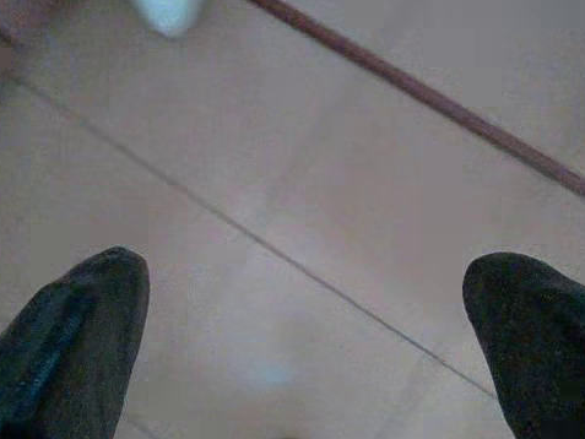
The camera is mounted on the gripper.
- Which one is closer to the lens, pixel [0, 351] or pixel [335, 114], in this image? Use a full sentence.
- Of pixel [335, 114] and pixel [0, 351], the one nearer the lens is pixel [0, 351].
- I want to know how far pixel [234, 206] is from the camera. Use a full sentence.
- Pixel [234, 206] has a depth from the camera of 70.1 cm.
- depth of pixel [123, 82]
Use a full sentence.
- Measured from the camera, pixel [123, 82] is 77.2 cm away.
- How far off is pixel [363, 64] from whoever took this picture? Use a full sentence.
- The distance from the camera to pixel [363, 64] is 74.4 cm.
- What's the straight distance from pixel [234, 206] over to pixel [335, 114]? Use a full sentence.
- distance from pixel [234, 206] to pixel [335, 114] is roughly 19.7 cm
